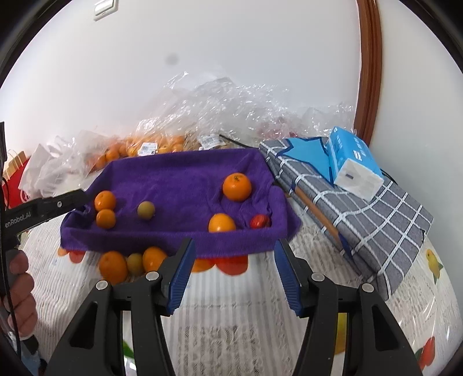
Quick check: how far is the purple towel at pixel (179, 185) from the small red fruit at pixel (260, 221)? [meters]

about 0.163 metres

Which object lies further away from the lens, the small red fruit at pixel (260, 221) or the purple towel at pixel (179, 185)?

the purple towel

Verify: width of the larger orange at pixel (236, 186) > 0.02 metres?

yes

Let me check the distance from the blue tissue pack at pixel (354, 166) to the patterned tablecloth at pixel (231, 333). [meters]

about 0.275 metres

